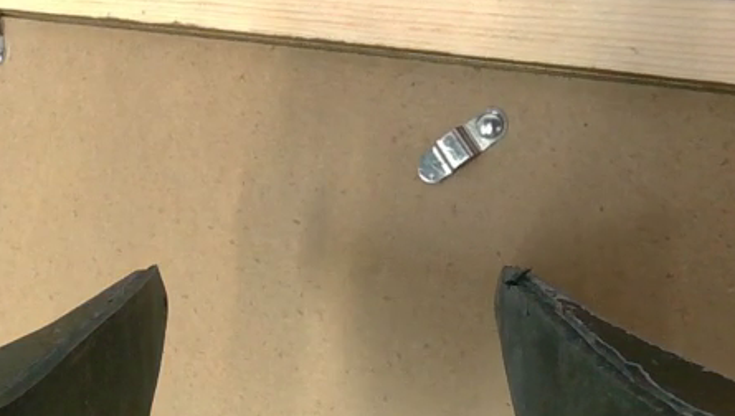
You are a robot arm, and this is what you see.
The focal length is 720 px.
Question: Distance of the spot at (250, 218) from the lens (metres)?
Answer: 0.198 m

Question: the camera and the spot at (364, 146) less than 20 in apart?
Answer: yes

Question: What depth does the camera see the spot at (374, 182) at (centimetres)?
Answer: 18.1 cm

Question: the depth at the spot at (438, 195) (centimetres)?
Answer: 17.3 cm

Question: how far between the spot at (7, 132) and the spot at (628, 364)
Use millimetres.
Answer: 214 mm

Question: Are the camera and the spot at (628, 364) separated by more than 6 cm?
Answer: yes

